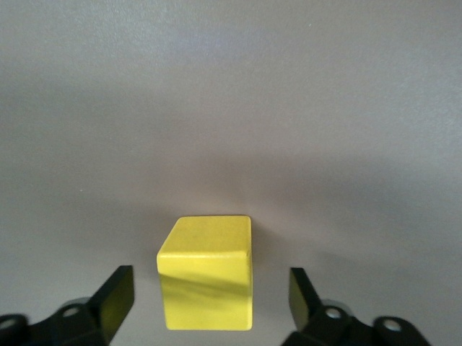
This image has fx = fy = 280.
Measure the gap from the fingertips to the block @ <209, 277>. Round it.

0.02 meters

